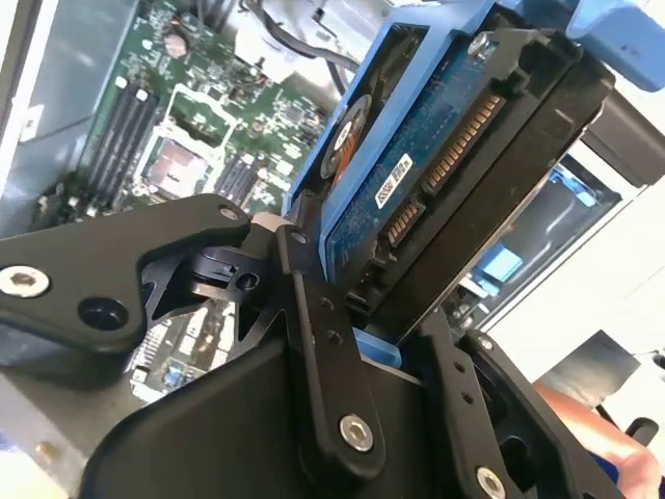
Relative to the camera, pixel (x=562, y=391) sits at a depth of 107.5 cm.
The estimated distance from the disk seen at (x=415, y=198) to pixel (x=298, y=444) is 6.0 cm.
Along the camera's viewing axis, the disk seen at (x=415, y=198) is 9.8 cm out.
